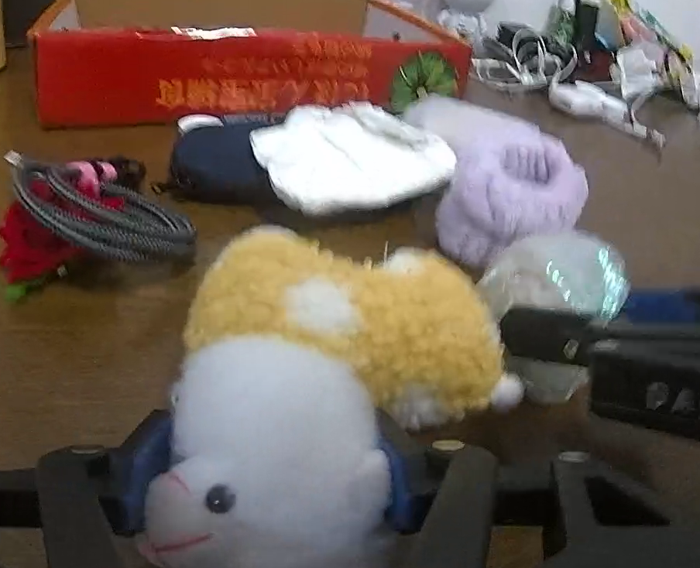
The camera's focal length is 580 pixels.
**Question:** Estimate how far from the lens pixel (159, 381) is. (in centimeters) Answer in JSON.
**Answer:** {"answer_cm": 19.5}

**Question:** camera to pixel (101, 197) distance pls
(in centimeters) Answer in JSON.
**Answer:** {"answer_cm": 24.8}

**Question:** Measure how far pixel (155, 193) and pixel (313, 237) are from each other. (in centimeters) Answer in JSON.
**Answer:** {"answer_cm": 9.2}

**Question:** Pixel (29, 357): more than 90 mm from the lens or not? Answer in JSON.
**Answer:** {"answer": true}

